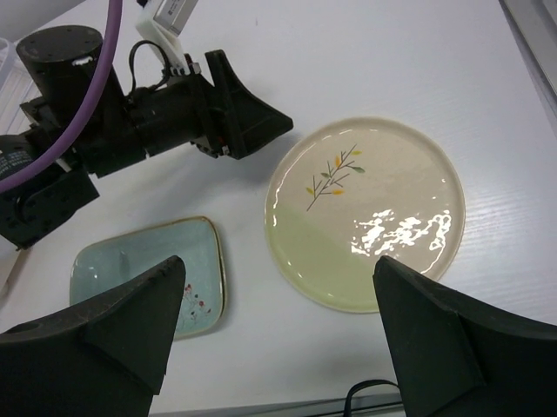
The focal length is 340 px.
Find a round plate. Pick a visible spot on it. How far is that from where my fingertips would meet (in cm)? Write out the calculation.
Where the fingertips would meet: at (278, 264), depth ≈ 14.9 cm
Round plate: at (366, 190), depth ≈ 36.9 cm
Forward = object depth - fingertip depth = 36.9 - 14.9 = 22.0 cm
Right of the fingertips ≈ 9.2 cm
Down from the fingertips ≈ -4.5 cm
Straight-line distance = sqrt(forward^2 + right^2 + down^2) = sqrt(22.0^2 + 9.2^2 + (-4.5)^2) = 24.3 cm
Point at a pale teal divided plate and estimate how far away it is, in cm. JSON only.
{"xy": [109, 262], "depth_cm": 43.8}
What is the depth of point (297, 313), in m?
0.373
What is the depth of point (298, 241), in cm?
38.7
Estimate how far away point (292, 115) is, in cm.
41.8
